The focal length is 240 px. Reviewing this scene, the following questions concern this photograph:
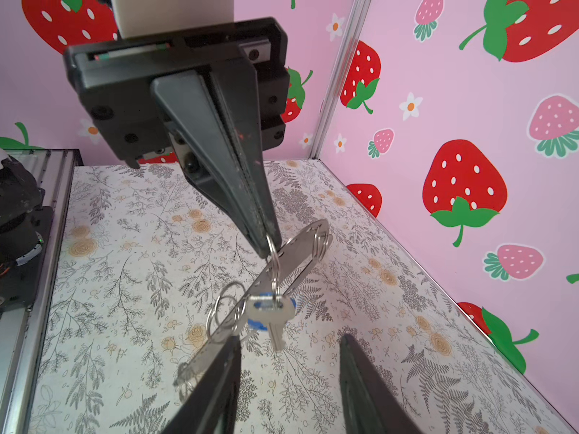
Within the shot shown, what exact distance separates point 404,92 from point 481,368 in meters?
0.603

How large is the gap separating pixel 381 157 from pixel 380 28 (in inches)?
13.18

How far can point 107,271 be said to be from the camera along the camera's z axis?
1.354ft

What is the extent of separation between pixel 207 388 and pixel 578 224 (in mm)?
608

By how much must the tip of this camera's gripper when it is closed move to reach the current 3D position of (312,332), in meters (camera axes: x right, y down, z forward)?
(0.040, 0.138, 0.328)

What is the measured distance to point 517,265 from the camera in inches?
18.76

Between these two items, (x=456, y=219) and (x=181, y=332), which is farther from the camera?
(x=456, y=219)

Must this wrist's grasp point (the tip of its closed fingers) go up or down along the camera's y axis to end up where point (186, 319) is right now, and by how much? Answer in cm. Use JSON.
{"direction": "down", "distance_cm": 10.3}

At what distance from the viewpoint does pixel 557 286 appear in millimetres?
433

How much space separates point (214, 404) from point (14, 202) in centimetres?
44.3

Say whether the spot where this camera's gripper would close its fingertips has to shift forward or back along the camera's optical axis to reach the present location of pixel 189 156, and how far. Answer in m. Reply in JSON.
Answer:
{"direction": "forward", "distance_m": 0.037}

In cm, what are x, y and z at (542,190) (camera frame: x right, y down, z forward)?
(45.8, -4.6, 43.5)

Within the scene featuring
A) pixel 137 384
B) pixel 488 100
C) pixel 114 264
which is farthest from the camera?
pixel 488 100

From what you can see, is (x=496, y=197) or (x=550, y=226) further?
(x=496, y=197)

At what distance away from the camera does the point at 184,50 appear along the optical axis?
0.106 meters

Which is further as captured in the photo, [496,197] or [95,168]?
[95,168]

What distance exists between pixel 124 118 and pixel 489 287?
675mm

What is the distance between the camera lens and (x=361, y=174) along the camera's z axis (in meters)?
0.787

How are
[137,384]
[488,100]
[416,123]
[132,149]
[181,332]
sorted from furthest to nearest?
1. [416,123]
2. [488,100]
3. [181,332]
4. [137,384]
5. [132,149]

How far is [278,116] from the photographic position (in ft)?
0.529

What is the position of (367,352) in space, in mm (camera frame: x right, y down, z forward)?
(135, 218, 421)

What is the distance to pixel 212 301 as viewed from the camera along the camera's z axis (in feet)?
1.376

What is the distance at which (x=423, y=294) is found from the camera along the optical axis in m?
0.552

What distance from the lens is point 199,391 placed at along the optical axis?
68mm

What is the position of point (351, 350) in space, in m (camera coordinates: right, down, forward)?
(0.021, 0.042, 0.083)

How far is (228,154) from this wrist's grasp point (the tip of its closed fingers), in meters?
0.077

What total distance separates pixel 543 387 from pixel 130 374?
71.1 cm
